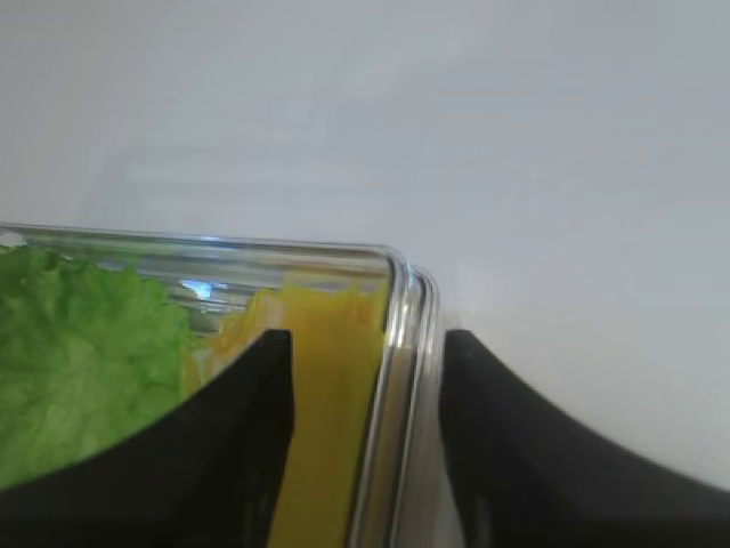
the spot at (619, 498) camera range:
2 inches
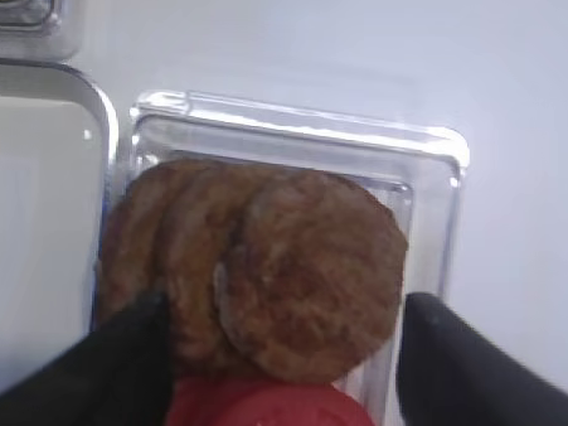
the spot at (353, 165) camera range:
11 inches
